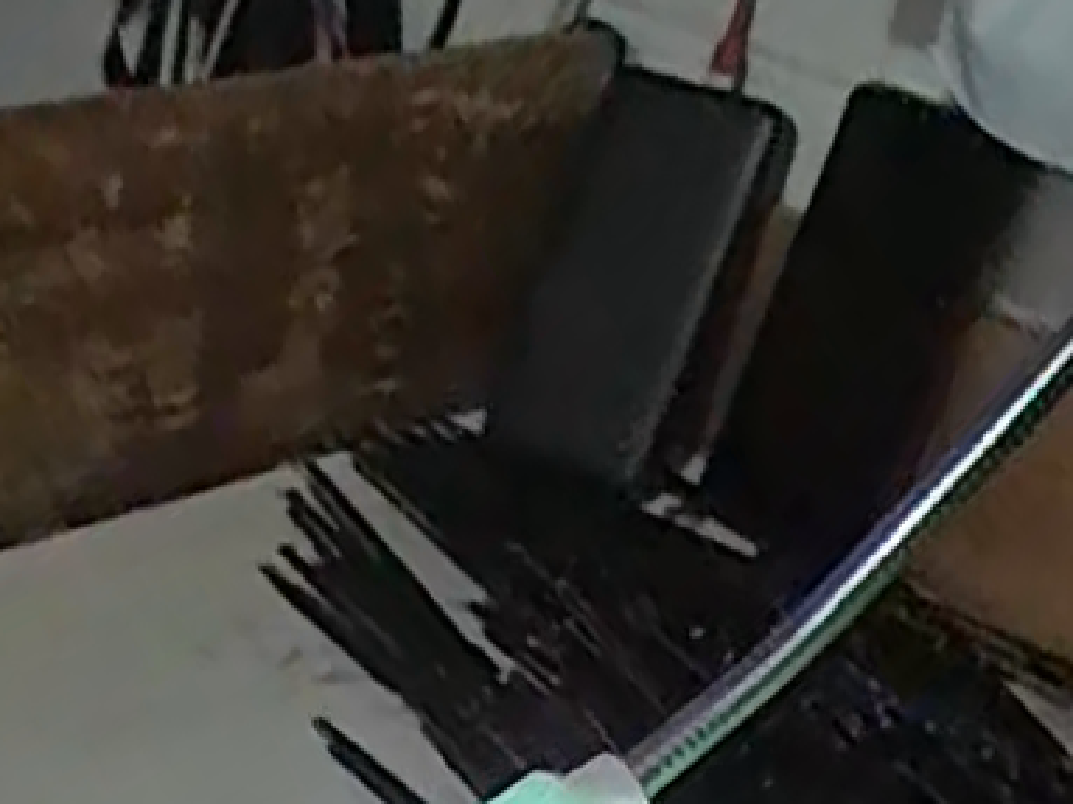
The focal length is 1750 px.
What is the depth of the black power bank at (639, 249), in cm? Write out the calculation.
Edges: (717, 88), (570, 470)
Physical size ≈ 15.7 cm
Apparent size = sqrt((717 - 570)^2 + (470 - 88)^2) = 409 px
Distance = focal length * physical size / apparent size = 1750 * 15.7 / 409 = 67.2 cm
